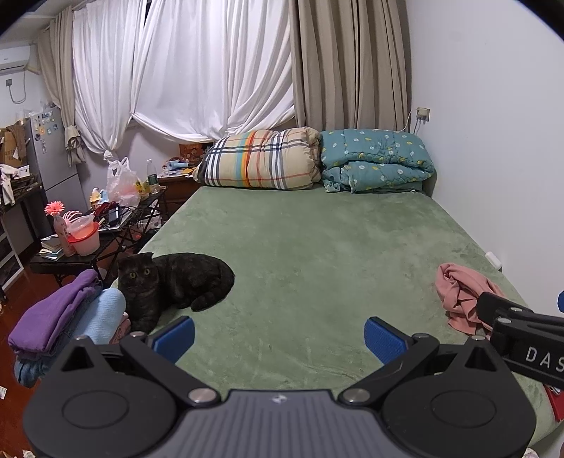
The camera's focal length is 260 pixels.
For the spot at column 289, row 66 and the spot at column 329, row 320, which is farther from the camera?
The spot at column 289, row 66
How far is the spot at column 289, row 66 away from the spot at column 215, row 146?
0.78 metres
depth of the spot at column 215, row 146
1.51 metres
